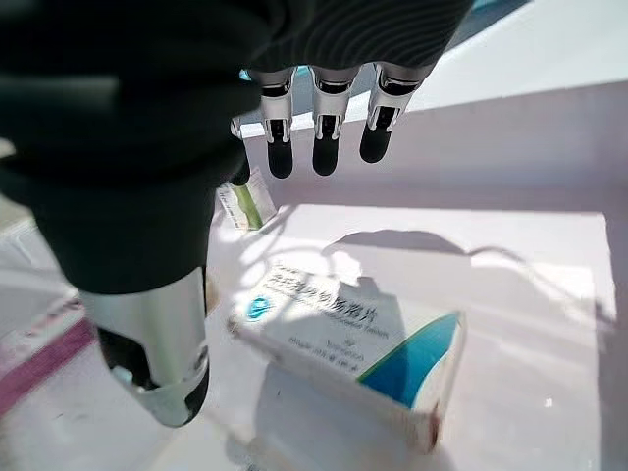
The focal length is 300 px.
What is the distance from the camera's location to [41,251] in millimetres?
278

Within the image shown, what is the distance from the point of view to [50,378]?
228 mm

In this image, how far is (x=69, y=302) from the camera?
0.896ft

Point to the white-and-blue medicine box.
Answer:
(344,339)
